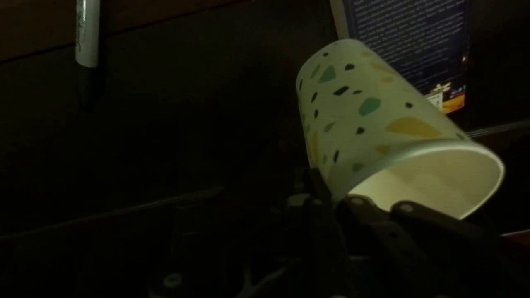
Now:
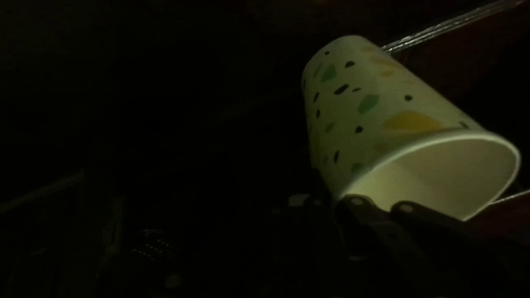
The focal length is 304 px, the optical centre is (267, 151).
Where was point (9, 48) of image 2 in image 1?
[237, 115]
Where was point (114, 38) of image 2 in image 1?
[288, 117]
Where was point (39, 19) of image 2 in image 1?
[259, 104]
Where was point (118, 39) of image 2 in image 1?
[290, 118]
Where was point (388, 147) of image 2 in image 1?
moved
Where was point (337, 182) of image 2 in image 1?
on the gripper
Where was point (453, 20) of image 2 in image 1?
[469, 132]
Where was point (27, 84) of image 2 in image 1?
[232, 132]
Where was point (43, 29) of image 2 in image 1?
[258, 109]
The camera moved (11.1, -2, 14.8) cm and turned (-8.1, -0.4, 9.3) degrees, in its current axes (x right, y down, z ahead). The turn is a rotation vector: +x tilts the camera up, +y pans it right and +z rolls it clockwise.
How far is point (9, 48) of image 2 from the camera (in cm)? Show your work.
Match in image 1: (237, 115)
Lens distortion: small
Corrected for the turn = (237, 115) rotated by (8.1, 0.4, -9.3) degrees = (229, 76)
Shift in x = 229 - 9 = 220 px
Pixels from centre = 229 - 267 = -38 px
Depth = (focal length * move right - pixels from centre * move ahead) / shift = (304 * 11.1 - (-38) * 14.8) / 220 = (3374.4 - (-562.4)) / 220 = 3936.8 / 220 = 17.9 cm
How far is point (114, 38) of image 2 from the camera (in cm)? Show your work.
Match in image 1: (288, 117)
Lens distortion: small
Corrected for the turn = (288, 117) rotated by (8.1, 0.4, -9.3) degrees = (281, 69)
Shift in x = 281 - 114 = 167 px
Pixels from centre = 281 - 267 = 14 px
Depth = (focal length * move right - pixels from centre * move ahead) / shift = (304 * 11.1 - 14 * 14.8) / 167 = (3374.4 - 207.2) / 167 = 3167.2 / 167 = 19.0 cm
